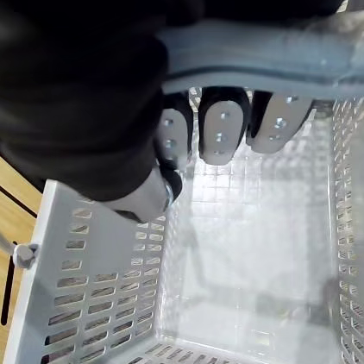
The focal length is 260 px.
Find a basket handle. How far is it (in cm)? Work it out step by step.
Position in the image: (317, 46)
Edges: (307, 26), (313, 97)
Span in pixels = √((313 − 307)² + (97 − 26)²) = 71 px
Real span ≈ 1.7 cm
Distance from the camera = focal length × real span ÷ span in pixels = 260 × 1.7 ÷ 71 = 6.2 cm
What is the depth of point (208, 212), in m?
0.345
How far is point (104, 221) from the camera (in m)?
0.252
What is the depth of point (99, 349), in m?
0.249
